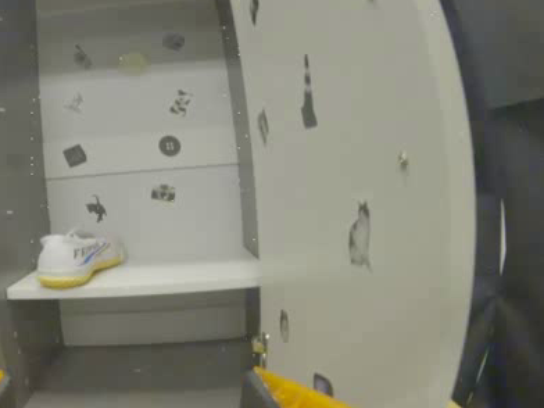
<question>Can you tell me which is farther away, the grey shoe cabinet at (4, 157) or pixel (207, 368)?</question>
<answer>Looks like pixel (207, 368).</answer>
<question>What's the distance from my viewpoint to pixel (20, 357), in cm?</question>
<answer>I'd say 52.8 centimetres.</answer>
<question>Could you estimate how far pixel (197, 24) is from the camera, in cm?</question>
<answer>The depth is 80.4 centimetres.</answer>
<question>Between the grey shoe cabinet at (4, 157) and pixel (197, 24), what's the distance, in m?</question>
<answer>Close to 0.483 metres.</answer>
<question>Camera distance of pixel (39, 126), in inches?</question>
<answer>28.1 inches, roughly.</answer>
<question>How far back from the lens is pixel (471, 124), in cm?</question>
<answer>Somewhere near 110.5 centimetres.</answer>
